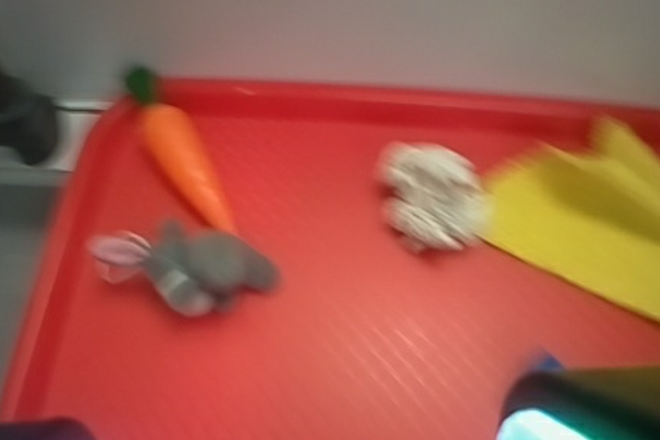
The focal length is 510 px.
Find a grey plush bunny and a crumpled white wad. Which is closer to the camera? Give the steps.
Grey plush bunny: at (201, 269), depth ≈ 24.6 cm
Crumpled white wad: at (431, 195), depth ≈ 28.5 cm
Depths: 24.6 < 28.5
Closer: grey plush bunny
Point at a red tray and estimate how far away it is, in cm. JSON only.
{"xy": [353, 379], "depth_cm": 26.2}
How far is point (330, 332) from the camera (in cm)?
27.2
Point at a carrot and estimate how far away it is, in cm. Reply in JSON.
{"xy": [185, 162], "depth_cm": 29.6}
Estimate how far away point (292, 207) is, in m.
0.303
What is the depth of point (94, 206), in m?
0.305
